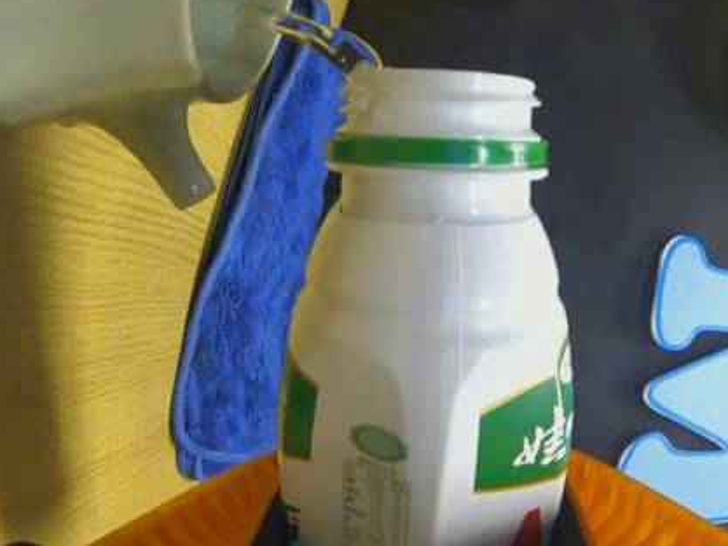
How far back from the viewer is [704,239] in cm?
45.8

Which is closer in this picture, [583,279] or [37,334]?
[37,334]

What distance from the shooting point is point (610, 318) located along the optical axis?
468 mm

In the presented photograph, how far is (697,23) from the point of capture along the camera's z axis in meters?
0.448

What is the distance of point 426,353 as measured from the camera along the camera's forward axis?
85mm

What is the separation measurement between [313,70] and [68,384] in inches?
9.53

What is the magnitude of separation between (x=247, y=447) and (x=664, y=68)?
1.743ft

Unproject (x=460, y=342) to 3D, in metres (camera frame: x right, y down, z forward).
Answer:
(0.015, 0.012, 0.085)

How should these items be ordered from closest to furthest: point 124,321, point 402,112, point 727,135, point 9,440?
1. point 402,112
2. point 9,440
3. point 124,321
4. point 727,135

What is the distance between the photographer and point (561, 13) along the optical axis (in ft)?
1.520

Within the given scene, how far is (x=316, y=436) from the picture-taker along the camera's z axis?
96 mm

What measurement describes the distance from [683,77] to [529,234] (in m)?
0.506

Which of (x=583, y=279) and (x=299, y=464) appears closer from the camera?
(x=299, y=464)

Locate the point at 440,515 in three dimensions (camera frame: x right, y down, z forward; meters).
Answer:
(0.012, 0.049, 0.090)

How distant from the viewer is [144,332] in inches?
9.91

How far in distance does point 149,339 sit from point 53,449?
0.288 ft

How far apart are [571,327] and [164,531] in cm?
43.4

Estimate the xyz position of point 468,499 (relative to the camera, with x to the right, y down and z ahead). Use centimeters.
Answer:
(1.7, 4.6, 9.0)

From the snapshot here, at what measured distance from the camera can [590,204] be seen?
0.467 meters

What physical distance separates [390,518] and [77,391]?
15.9 cm

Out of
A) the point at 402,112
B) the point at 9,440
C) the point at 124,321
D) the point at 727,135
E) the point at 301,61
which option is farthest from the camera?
the point at 727,135

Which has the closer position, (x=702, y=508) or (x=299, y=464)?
(x=299, y=464)

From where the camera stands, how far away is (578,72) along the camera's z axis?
463mm
